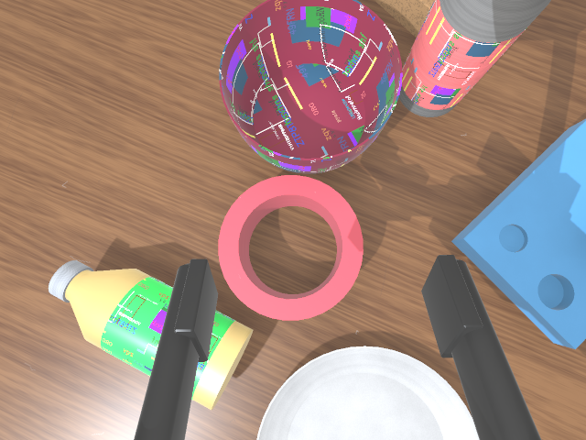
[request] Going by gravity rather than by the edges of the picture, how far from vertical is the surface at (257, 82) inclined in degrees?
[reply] 22
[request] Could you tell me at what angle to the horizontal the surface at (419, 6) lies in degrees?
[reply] 89
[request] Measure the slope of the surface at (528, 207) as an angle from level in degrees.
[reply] 0
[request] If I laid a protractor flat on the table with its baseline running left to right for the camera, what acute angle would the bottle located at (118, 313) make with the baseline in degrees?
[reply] 26
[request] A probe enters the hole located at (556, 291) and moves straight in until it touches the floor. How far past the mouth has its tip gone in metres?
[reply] 0.011
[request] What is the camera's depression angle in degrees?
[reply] 82
